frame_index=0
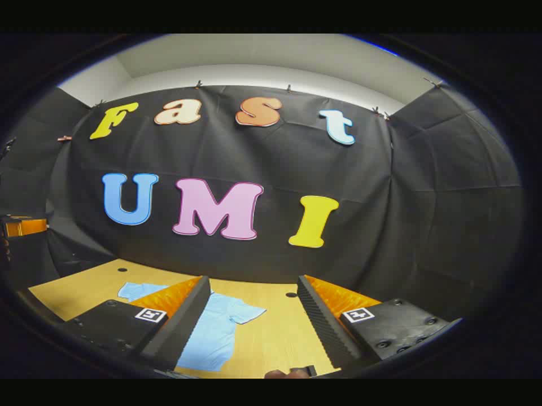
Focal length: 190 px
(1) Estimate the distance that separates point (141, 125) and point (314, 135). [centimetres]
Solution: roughly 81.9 cm
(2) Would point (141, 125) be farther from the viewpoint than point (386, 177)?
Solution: no
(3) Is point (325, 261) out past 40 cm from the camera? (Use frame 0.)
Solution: yes
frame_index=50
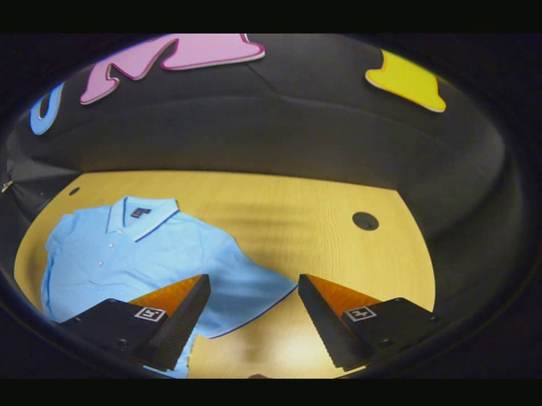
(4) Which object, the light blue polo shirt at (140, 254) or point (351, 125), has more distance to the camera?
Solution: point (351, 125)
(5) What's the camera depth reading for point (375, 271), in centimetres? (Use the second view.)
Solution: roughly 27.1 cm
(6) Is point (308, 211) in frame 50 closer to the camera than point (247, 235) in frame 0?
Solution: yes
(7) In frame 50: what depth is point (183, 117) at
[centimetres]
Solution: roughly 31.1 cm
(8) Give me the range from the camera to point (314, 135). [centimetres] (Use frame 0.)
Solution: roughly 73.0 cm
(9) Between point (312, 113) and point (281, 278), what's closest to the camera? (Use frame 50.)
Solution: point (281, 278)
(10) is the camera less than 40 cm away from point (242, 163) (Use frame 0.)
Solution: no
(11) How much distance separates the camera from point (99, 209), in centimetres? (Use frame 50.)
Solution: roughly 30.6 cm
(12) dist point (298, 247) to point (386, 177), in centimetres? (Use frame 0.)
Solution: roughly 59.6 cm
